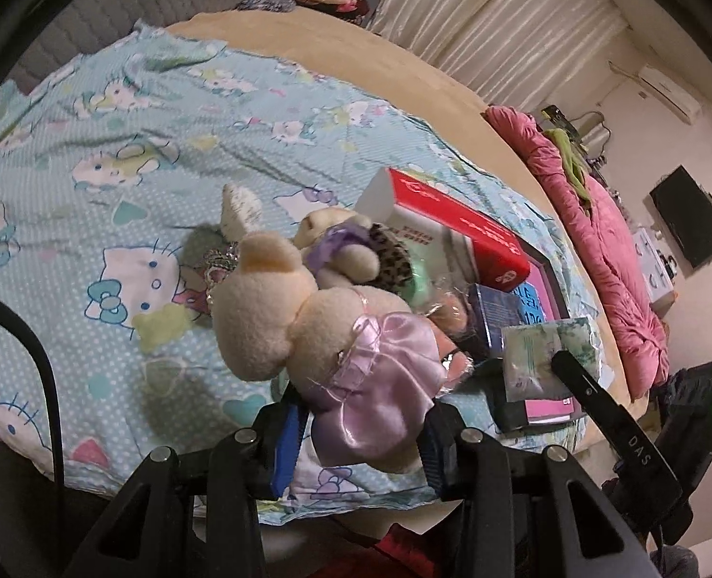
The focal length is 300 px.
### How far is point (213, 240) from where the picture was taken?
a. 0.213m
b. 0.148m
a

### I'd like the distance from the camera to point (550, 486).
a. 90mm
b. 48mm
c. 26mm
b

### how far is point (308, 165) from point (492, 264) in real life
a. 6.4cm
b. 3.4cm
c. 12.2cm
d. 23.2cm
d

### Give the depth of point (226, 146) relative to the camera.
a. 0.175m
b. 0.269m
b

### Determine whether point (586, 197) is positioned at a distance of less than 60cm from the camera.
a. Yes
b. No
b

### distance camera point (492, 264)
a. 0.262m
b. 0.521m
a

